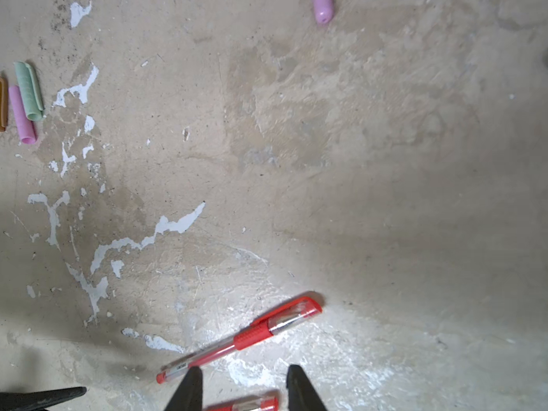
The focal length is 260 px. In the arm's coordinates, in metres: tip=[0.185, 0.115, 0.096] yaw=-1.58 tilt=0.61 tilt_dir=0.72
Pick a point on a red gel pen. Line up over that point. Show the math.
Red gel pen: at (301, 308)
Where the gripper would land: (296, 314)
Error right in the picture ~ 0.003 m
Error up in the picture ~ 0.003 m
Picture right, in the arm's axes = (cos(yaw), sin(yaw)) = (cos(-1.58), sin(-1.58)) = (-0.009, -1.000)
Picture up, in the arm's axes = (-sin(yaw), cos(yaw)) = (1.000, -0.009)
Move = error right * picture right + error up * picture up = 0.003 * (-0.009, -1.000) + 0.003 * (1.000, -0.009) = (0.003, -0.003) m
Goal = tip + move = (0.185, 0.115) + (0.003, -0.003) = (0.188, 0.112) m
Distance to move = sqrt(0.003**2 + (-0.003)**2) = 0.004 m
Already lined up (within 0.02 m)? 0.004 < 0.02, so yes
